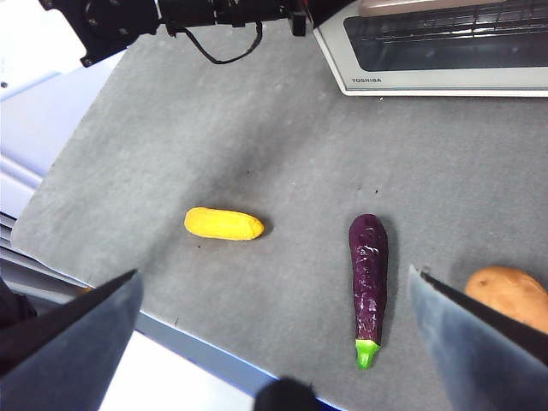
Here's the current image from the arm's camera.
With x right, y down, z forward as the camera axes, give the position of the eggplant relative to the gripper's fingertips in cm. (9.9, 1.2, 30.0)
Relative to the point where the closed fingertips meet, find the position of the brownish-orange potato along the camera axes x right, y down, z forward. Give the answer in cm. (19.6, 4.8, 20.4)
